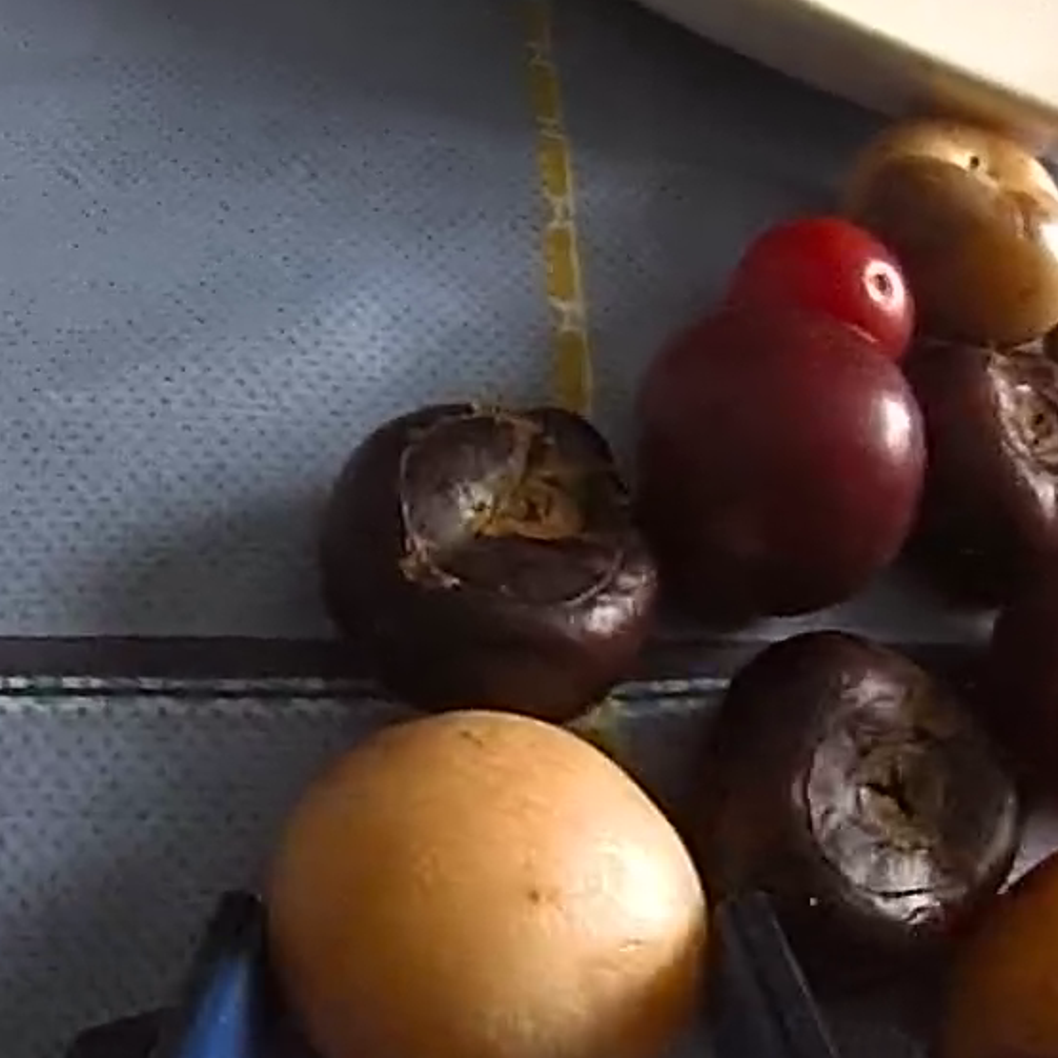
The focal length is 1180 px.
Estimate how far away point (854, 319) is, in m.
0.155
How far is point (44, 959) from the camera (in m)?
0.123
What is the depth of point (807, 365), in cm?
13.8
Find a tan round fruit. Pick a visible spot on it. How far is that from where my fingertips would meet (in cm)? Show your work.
Where the fingertips would meet: at (486, 944), depth ≈ 13.1 cm
Tan round fruit: at (488, 915), depth ≈ 10.4 cm
Ahead = object depth - fingertip depth = 10.4 - 13.1 = -2.7 cm
Right of the fingertips ≈ 0.0 cm
Down from the fingertips ≈ -1.0 cm
Total distance = √(ahead² + right² + down²) = √((-2.7)² + 0.0² + (-1.0)²) = 2.9 cm
